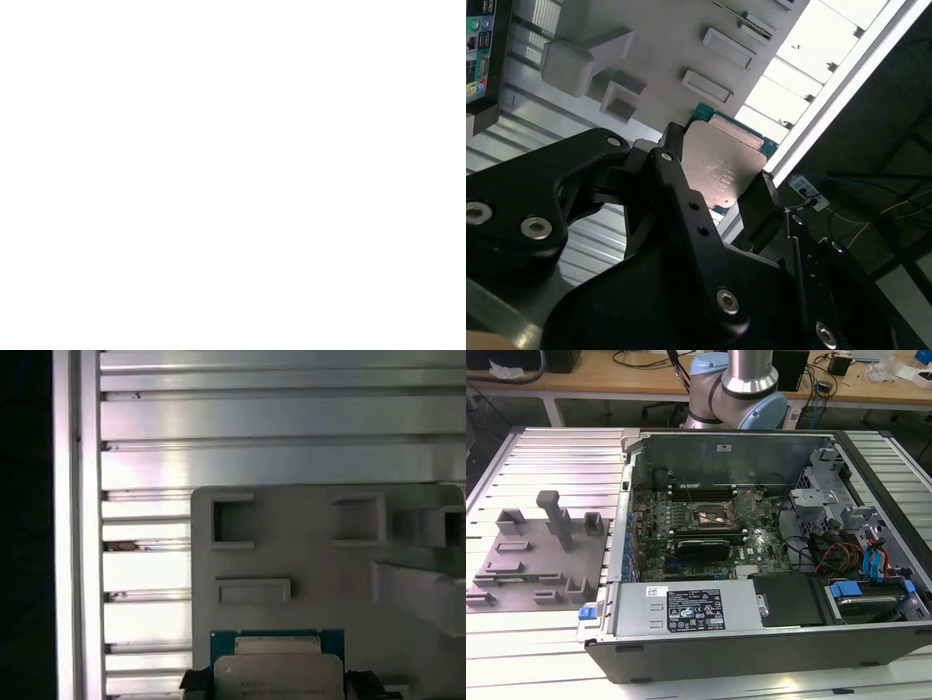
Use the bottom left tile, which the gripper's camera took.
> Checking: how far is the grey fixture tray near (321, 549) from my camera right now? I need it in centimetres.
Looks like 35.6 cm.
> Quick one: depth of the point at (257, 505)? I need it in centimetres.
Estimated at 35.7 cm.
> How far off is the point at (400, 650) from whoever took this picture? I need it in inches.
14.0 in from the camera.
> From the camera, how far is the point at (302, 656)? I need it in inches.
Maybe 5.7 in.
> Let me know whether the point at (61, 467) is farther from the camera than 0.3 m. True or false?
True
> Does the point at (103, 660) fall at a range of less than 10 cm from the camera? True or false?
False
